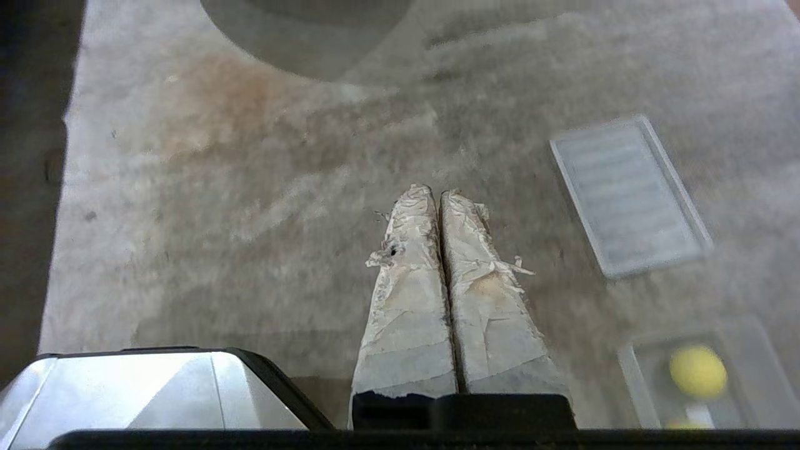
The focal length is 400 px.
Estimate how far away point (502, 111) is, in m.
0.771
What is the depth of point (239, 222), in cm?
75.2
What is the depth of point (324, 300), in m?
0.686
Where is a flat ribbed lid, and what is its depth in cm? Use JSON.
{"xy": [628, 194], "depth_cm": 68.9}
